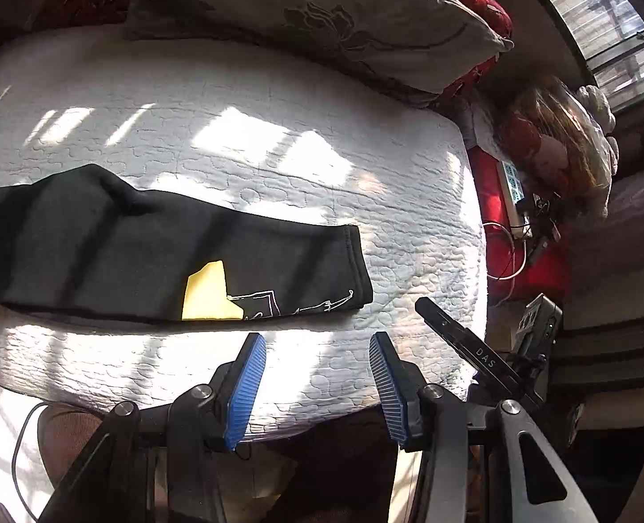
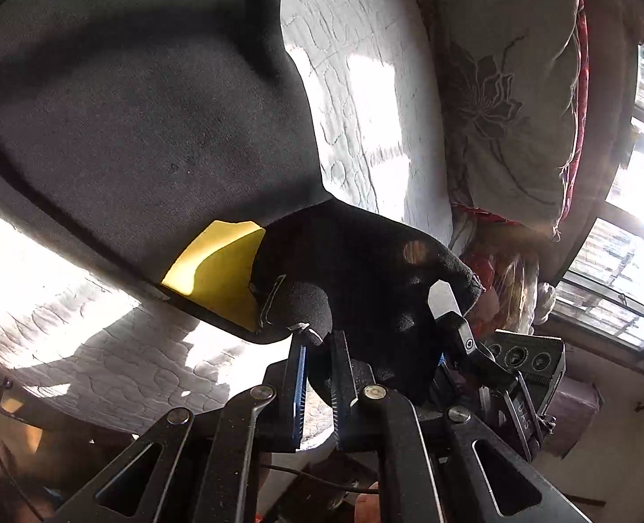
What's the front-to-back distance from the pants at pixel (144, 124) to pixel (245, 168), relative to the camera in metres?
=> Approximately 0.049 meters
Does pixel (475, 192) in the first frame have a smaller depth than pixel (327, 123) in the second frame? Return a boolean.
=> False
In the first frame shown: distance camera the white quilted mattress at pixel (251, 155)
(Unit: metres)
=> Approximately 0.306 meters
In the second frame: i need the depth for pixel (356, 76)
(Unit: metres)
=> Approximately 0.178 meters
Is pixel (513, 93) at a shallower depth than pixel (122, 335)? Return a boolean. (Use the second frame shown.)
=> False
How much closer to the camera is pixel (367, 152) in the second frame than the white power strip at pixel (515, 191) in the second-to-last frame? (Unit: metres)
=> 0.373 meters
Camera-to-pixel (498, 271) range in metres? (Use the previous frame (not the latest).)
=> Approximately 0.579 meters
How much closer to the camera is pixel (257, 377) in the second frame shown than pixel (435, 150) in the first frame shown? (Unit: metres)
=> 0.259 meters
